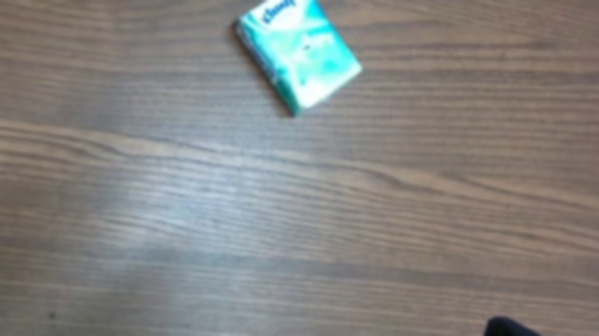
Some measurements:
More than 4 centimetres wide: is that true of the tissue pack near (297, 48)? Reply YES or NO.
YES
